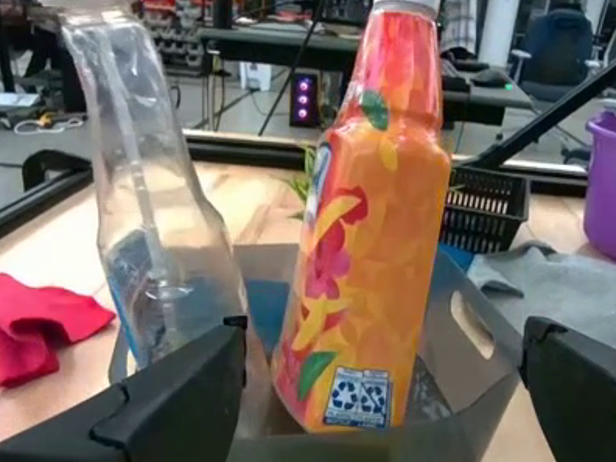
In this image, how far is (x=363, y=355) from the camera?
0.676ft

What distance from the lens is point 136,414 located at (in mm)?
65

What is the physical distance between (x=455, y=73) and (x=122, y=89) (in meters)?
1.128

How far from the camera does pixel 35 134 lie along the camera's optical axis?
3950mm

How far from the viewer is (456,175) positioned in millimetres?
622

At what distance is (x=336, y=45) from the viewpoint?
1.180m

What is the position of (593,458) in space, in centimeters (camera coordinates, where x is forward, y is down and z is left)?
(7.8, 3.7, -4.7)

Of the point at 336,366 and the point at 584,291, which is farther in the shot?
the point at 584,291

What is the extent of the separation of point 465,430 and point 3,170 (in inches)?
141.44

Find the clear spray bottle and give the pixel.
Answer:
(151, 232)

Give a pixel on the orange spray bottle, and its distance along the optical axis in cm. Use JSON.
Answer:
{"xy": [361, 238], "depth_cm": 19.7}

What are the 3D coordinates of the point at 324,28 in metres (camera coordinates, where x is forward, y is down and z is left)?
(1.332, -0.525, -0.045)

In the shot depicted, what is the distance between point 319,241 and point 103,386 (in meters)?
0.193

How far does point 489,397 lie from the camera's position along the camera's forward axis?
228mm

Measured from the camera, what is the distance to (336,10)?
4.531 feet

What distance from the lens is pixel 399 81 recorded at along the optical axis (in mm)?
203

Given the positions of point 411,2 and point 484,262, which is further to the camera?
point 484,262

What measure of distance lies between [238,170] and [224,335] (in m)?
0.642

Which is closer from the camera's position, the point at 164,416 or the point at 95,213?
the point at 164,416
